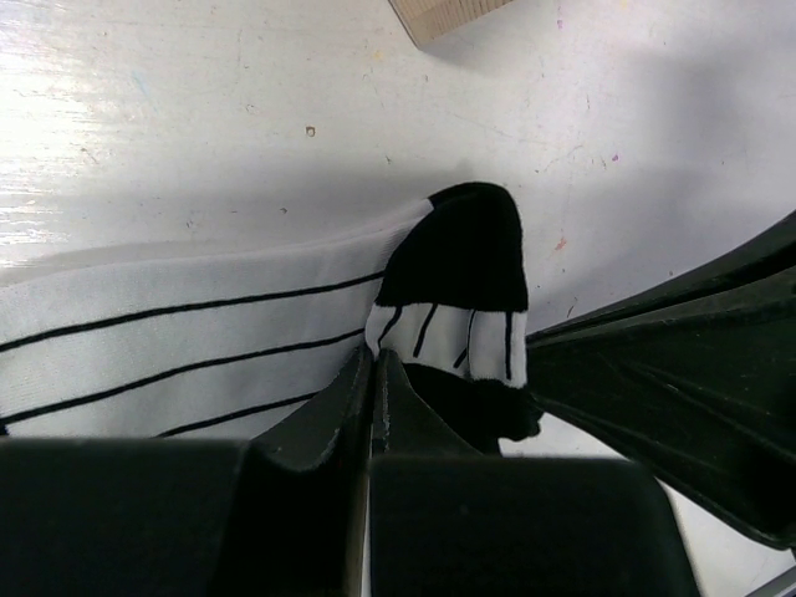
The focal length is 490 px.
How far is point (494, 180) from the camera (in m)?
0.165
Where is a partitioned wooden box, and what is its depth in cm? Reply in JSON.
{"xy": [427, 19], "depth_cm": 12.9}
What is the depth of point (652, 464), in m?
0.132
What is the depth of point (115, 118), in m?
0.112
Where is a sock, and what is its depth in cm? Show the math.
Position in the image: (449, 311)
Edge pixels: (366, 328), (527, 312)
Apparent size = √((527 − 366)² + (328 − 312)²) = 162 px
True size ≈ 5.3 cm
Depth = focal length × true size ÷ apparent size = 490 × 5.3 ÷ 162 = 16.0 cm
